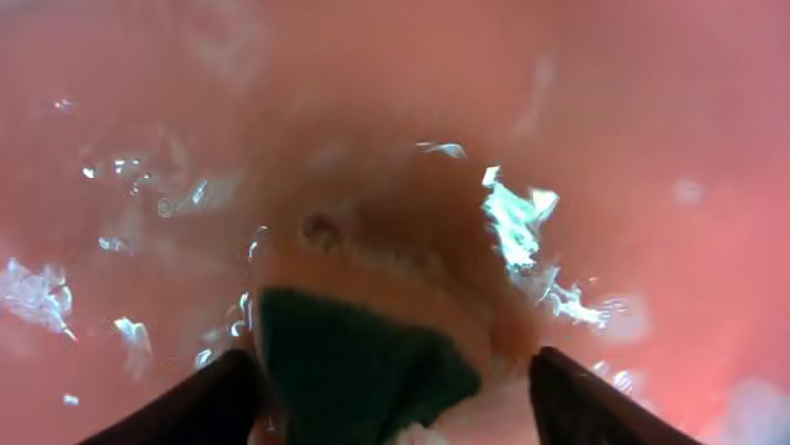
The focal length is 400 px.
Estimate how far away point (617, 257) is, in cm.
9.8
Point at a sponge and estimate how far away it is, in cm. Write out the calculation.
Location: (364, 372)
Opposite edges: (264, 366), (470, 366)
Size in pixels = 470 - 264 = 206 px
Physical size: about 4.4 cm
Depth = focal length * physical size / size in pixels = 400 * 4.4 / 206 = 8.5 cm
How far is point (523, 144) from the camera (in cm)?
8.5
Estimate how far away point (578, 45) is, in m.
0.08
